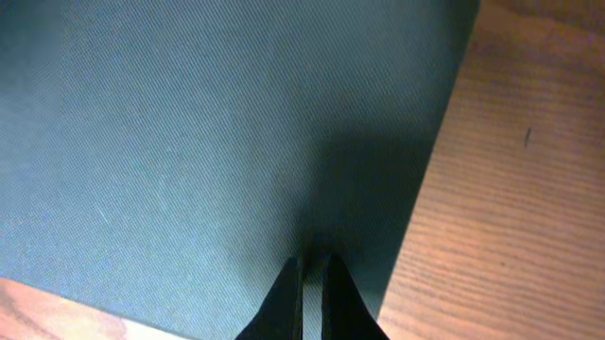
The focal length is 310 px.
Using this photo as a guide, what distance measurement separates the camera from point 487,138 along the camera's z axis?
0.157m

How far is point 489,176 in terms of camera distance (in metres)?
0.160

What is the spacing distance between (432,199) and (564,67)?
3.52 inches

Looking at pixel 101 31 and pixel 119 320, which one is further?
pixel 119 320

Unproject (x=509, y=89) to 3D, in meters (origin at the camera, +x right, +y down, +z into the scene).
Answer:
(0.105, -0.040, 0.153)

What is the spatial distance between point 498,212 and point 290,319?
0.146 metres

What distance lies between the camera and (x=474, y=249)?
166 millimetres

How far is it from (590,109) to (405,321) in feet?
0.480

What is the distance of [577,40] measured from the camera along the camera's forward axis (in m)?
0.146

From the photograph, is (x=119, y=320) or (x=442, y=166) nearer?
(x=442, y=166)

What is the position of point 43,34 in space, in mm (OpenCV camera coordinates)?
(-79, -41, 93)

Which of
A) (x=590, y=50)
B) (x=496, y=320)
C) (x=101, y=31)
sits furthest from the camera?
(x=496, y=320)

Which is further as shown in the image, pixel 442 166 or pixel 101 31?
pixel 442 166

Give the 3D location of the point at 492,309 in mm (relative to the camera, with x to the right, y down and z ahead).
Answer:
(108, 79, 170)

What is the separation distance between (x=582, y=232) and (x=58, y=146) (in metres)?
0.237

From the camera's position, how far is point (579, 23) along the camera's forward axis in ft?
0.475

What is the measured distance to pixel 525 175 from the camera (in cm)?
15.7

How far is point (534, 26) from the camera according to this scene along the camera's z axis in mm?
147

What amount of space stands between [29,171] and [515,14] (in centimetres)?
21.5

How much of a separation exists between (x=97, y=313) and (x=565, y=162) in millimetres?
291

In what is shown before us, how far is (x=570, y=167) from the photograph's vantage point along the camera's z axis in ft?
0.506

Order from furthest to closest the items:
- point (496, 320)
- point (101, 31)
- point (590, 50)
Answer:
point (496, 320)
point (590, 50)
point (101, 31)

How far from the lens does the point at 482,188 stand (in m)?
0.161
